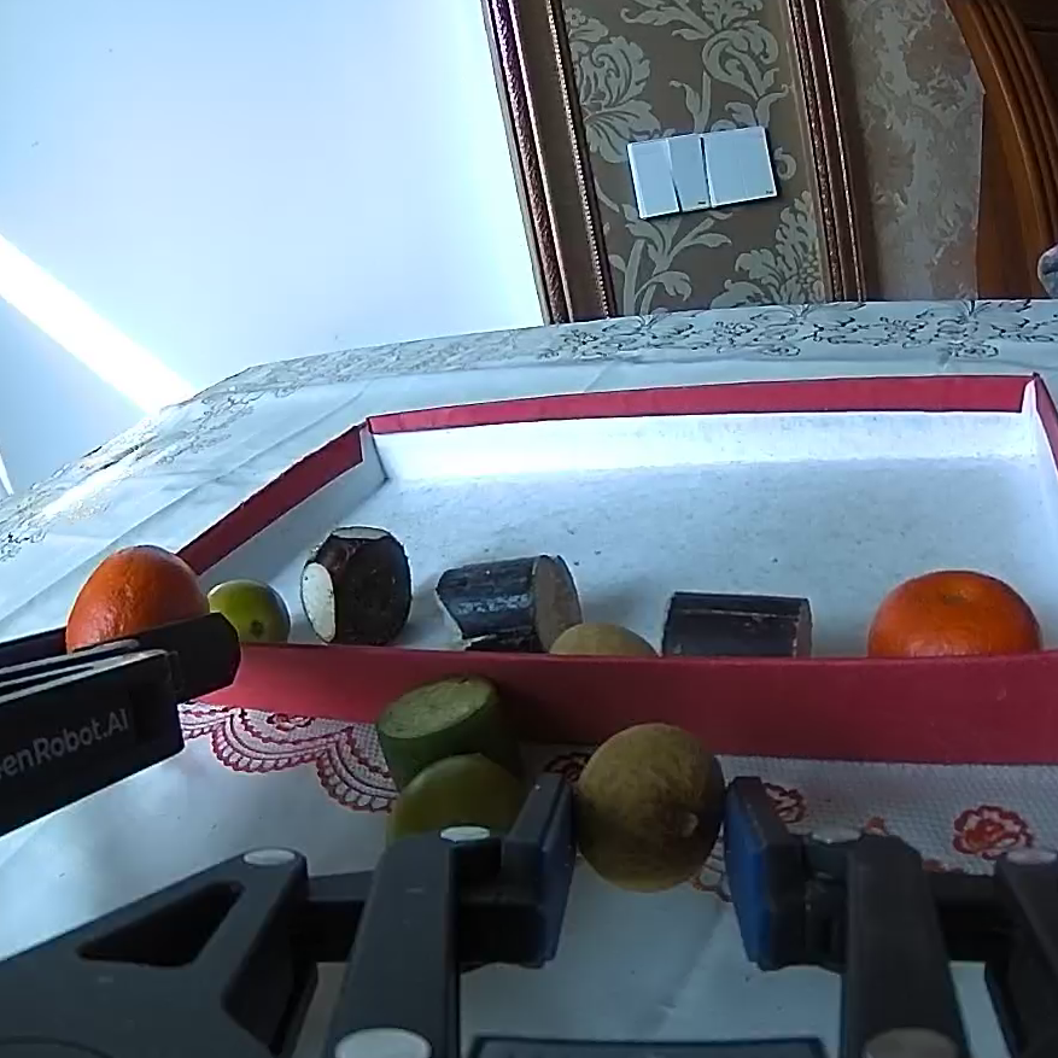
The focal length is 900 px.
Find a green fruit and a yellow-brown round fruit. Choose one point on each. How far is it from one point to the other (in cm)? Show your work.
Green fruit: at (247, 592), depth ≈ 29.2 cm
Yellow-brown round fruit: at (649, 794), depth ≈ 13.4 cm
Gap in the image plane ≈ 14.2 cm
Depth gap = 29.2 - 13.4 = 15.8 cm
Total distance = √(gap in the image plane² + depth gap²) = √(14.2² + 15.8²) = 21.2 cm
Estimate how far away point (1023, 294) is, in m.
1.126
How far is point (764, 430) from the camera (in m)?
0.374
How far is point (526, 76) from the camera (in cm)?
85.7
